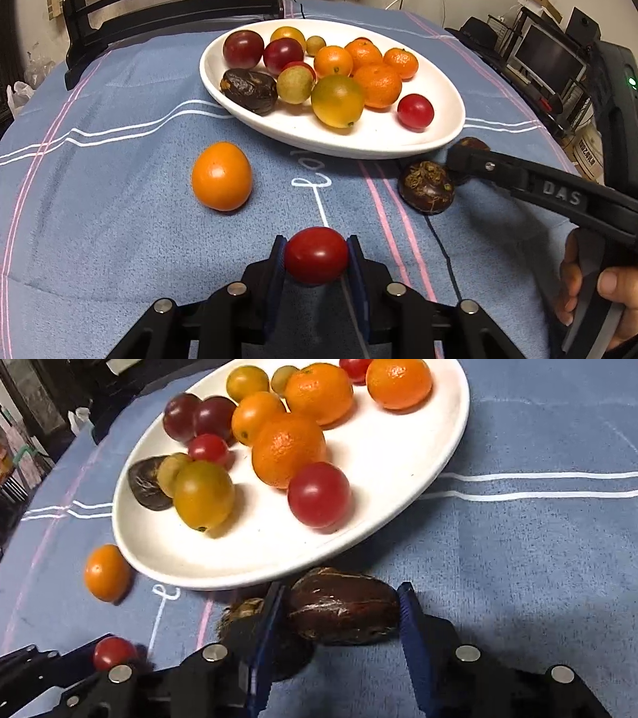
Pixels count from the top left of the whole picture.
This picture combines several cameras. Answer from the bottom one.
- object length the dark brown date @ (340,608) (centimeters): 3.9
- range to the dark brown date @ (340,608) (centimeters): 10.6
